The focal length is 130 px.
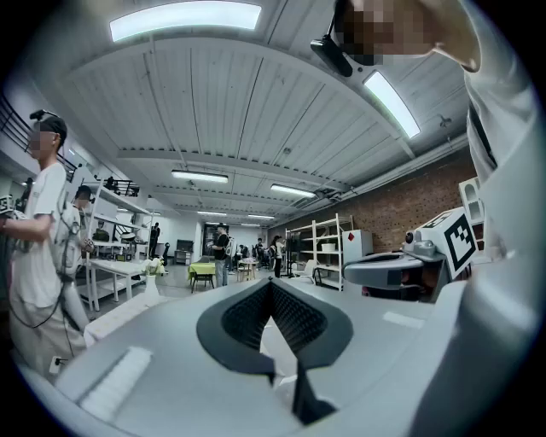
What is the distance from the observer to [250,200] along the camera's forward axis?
14.353ft

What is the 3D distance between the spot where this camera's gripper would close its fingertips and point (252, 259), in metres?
3.934

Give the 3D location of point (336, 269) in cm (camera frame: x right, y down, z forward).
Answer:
(173.6, 138.8, 286.4)

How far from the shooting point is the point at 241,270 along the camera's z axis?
3.858 meters

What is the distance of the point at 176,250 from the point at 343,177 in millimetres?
7071

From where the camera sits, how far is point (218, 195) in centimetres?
404.2

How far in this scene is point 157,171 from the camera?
2.588 meters

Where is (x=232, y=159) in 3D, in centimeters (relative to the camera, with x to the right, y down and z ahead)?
(-70.7, -110.8, 238.6)

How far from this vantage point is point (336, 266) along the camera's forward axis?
308.1 centimetres

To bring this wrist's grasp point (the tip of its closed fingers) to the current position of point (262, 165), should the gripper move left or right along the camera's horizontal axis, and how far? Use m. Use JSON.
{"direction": "left", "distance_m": 0.126}

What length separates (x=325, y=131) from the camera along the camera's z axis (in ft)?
5.678

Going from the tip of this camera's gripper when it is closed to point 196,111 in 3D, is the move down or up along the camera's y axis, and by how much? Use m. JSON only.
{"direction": "up", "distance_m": 1.483}

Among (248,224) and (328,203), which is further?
(248,224)

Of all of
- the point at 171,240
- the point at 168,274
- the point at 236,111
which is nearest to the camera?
the point at 236,111

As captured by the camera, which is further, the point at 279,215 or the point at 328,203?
the point at 279,215

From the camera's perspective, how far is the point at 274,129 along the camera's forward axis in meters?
1.772

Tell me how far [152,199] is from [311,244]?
7.188 metres

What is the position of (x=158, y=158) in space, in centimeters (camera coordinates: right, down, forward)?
(-209.9, -108.0, 188.3)

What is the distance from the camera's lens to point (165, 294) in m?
2.108

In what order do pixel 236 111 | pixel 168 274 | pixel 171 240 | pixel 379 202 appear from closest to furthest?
pixel 236 111
pixel 379 202
pixel 168 274
pixel 171 240

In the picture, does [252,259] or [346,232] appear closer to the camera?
[346,232]

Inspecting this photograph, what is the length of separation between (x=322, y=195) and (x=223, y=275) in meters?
3.522

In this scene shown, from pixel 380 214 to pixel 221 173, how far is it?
3979mm

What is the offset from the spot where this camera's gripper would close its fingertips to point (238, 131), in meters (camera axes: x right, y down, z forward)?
(-0.473, -1.375, 1.673)

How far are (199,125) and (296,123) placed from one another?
58.21 inches

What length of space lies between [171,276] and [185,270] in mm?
1070

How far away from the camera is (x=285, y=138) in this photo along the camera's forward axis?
1.962 meters
